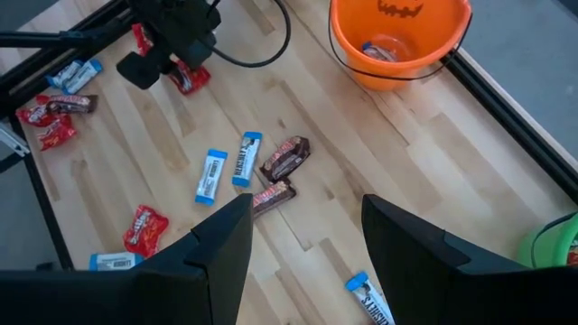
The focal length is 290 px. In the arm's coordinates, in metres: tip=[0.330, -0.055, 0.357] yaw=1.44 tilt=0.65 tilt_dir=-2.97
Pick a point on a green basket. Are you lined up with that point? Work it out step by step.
Green basket: at (551, 239)
Going straight down, the gripper lands at: (346, 232)
Offset right in the image ≈ 0.212 m
Offset up in the image ≈ -0.012 m
Image right, in the arm's axes = (cos(yaw), sin(yaw)) = (cos(1.44), sin(1.44)) = (0.130, 0.991)
Image up, in the arm's axes = (-sin(yaw), cos(yaw)) = (-0.991, 0.130)
Move = offset right * image right + offset up * image up = 0.212 * (0.130, 0.991) + (-0.012) * (-0.991, 0.130) = (0.039, 0.209) m
Goal = tip + move = (0.330, -0.055) + (0.039, 0.209) = (0.369, 0.154) m
Distance to move = sqrt(0.039^2 + 0.209^2) = 0.213 m
Lined up (within 0.02 m)? 0.213 >= 0.02, so no
